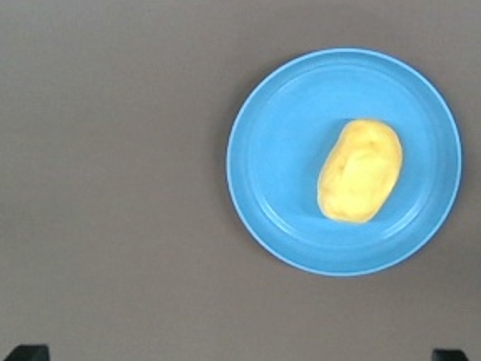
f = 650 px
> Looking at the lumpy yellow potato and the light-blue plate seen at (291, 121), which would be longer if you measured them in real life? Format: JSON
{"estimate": "light-blue plate"}
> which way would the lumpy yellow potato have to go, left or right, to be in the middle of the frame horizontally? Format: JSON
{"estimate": "left"}
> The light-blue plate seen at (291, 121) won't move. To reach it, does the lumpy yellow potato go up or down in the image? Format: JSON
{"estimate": "up"}
